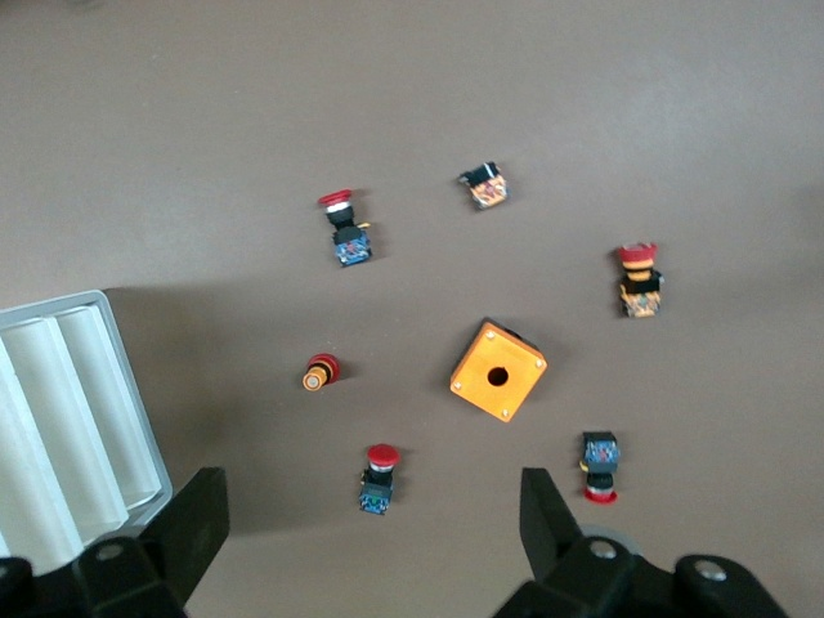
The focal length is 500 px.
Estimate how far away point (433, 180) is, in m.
0.538
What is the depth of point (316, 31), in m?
0.517
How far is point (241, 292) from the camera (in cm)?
58.6
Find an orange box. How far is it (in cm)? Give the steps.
Location: (498, 370)
Edge pixels: (466, 352), (529, 389)
Size in the image = √((529 − 466)² + (389 − 352)²) = 73 px
Real size ≈ 7.6 cm
Distance = focal length × real size ÷ size in the image = 500 × 7.6 ÷ 73 = 52.1 cm
